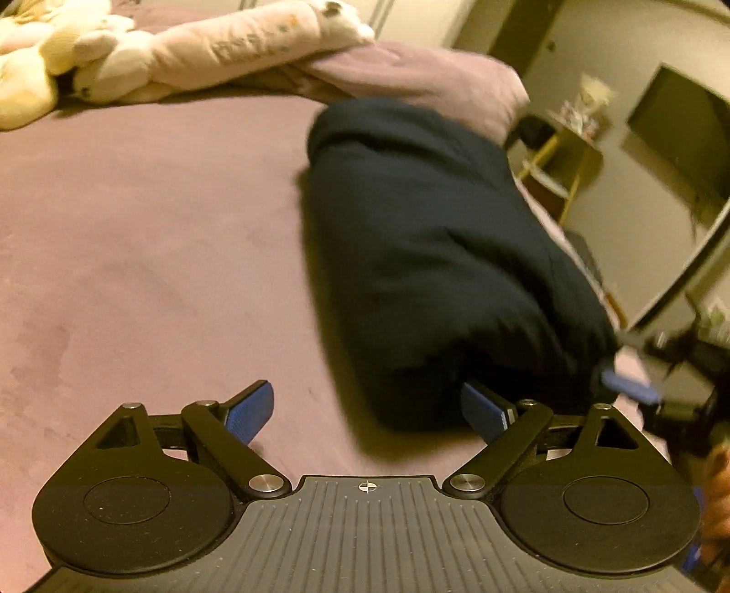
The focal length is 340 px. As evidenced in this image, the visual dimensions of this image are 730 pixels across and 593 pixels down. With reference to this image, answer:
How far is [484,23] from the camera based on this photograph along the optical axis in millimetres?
2578

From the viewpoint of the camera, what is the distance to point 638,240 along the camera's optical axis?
1.48 meters

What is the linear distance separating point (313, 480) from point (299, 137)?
54.8 cm

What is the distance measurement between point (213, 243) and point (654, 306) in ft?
5.33

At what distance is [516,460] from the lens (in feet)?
0.23

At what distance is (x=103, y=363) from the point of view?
189 millimetres

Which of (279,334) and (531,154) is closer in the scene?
(279,334)

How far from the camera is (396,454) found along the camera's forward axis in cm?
22.0

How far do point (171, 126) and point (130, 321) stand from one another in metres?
0.39

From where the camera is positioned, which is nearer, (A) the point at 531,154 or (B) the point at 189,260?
(B) the point at 189,260

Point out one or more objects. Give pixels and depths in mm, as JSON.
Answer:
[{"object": "purple bed cover", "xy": [151, 255], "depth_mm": 258}]

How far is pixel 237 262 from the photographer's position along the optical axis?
0.28 m

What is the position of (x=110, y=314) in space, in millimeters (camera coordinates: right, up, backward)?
(-204, -9, -213)

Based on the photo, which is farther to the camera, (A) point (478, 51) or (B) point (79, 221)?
(A) point (478, 51)

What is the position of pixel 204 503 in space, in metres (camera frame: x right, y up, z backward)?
(-0.031, -0.038, -0.051)

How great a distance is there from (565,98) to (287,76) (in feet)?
8.23

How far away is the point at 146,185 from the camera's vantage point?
321mm

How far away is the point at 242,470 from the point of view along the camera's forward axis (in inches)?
2.57
